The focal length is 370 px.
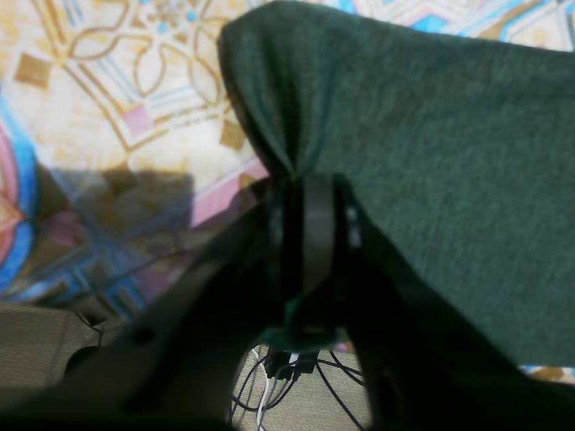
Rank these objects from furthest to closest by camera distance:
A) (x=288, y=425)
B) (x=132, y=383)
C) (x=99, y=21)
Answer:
(x=288, y=425), (x=99, y=21), (x=132, y=383)

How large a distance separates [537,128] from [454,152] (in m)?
0.03

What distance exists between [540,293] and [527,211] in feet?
0.11

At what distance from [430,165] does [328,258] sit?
1.99 inches

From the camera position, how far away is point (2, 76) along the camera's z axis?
0.10 m

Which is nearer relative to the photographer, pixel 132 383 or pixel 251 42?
pixel 132 383

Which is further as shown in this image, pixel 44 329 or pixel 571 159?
pixel 44 329

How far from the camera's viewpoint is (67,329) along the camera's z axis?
2.831 ft

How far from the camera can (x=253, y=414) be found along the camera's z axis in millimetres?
974

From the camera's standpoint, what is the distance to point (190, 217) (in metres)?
0.11

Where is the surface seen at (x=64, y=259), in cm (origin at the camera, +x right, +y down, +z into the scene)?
(-6.4, 1.3, 10.8)

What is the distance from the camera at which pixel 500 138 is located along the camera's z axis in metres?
0.12

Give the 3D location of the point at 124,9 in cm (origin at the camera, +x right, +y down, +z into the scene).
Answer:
(-4.3, -5.5, 10.0)

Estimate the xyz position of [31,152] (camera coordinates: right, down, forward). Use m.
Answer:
(-0.069, -0.017, 0.102)

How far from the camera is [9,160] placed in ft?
0.33

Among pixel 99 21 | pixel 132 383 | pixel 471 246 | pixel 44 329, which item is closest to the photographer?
pixel 132 383

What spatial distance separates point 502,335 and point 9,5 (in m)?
0.18

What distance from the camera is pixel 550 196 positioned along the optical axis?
12.6cm

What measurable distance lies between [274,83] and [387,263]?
0.187 ft

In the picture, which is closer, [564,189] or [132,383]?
[132,383]

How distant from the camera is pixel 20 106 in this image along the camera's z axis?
0.10m

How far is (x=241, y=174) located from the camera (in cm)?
11.3

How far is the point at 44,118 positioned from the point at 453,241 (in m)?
0.13
